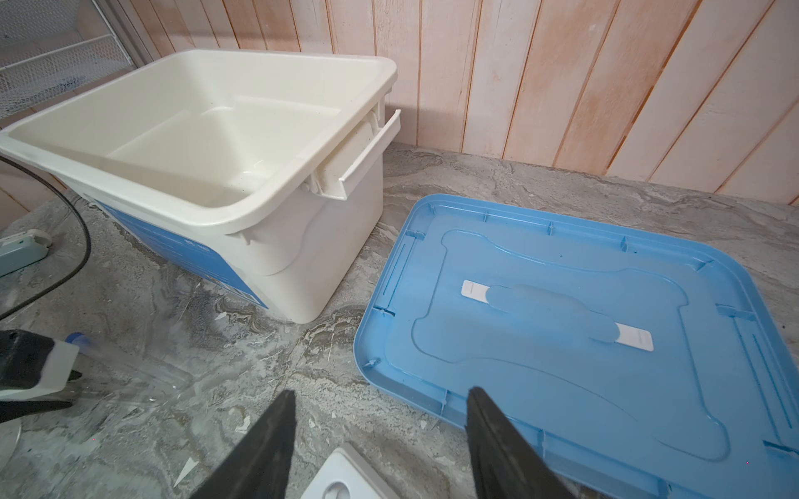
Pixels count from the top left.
* **TCP approach distance the blue lid at pixel (611,329):** 13.2cm
* **lateral move to align with the blue lid at pixel (611,329):** right 21.7cm
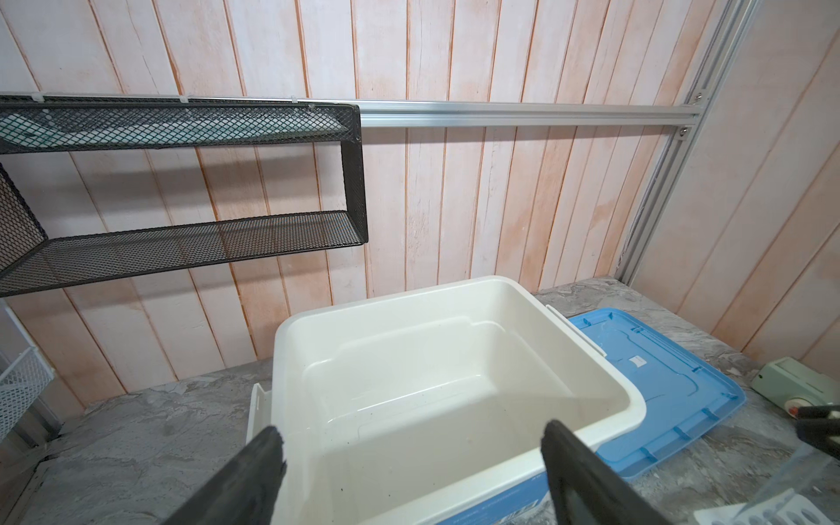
* **TCP approach distance the rack at pixel (83,119):** 19.4cm
* **lateral move to align with the rack at pixel (83,119):** left 25.0cm
